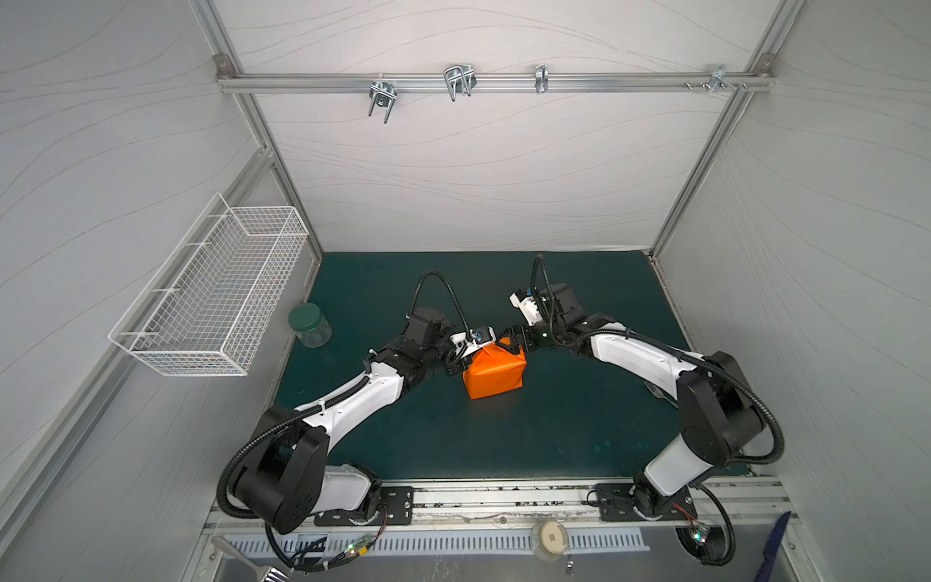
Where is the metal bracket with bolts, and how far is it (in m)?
(719, 79), 0.786 m
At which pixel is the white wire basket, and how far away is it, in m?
(209, 307), 0.700 m
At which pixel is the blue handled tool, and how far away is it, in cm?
(774, 542), 71.2 cm
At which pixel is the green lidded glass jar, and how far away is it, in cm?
(313, 329), 94.0 cm
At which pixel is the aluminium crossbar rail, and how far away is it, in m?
(741, 82), 0.816 m
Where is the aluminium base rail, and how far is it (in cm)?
(526, 505), 76.4 cm
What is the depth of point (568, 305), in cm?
71.5
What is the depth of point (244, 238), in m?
0.820
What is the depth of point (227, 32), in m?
0.772
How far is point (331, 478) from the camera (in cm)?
53.3
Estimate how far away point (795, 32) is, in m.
0.752
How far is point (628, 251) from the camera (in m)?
1.293
